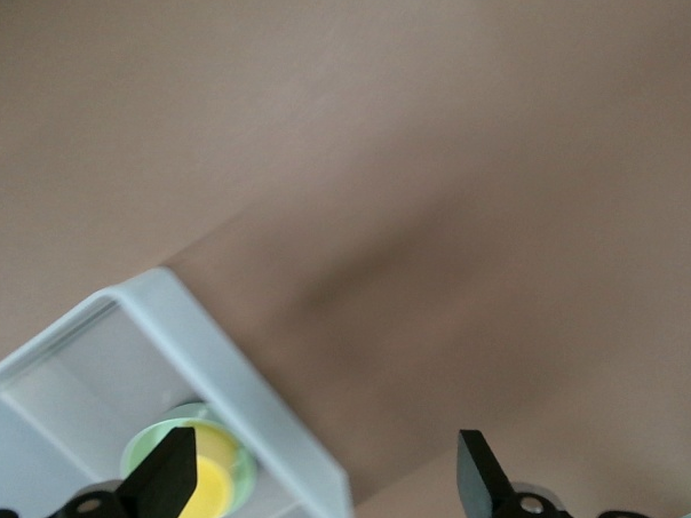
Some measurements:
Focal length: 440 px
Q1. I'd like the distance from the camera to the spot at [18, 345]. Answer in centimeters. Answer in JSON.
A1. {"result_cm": 43.6}

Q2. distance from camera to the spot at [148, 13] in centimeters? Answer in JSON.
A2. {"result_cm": 35.8}

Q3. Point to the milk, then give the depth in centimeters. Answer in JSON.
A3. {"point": null, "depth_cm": null}

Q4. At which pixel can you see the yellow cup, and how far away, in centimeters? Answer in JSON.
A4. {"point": [211, 494], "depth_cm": 38.9}

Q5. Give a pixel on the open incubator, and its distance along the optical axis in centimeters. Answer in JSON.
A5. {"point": null, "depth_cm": null}

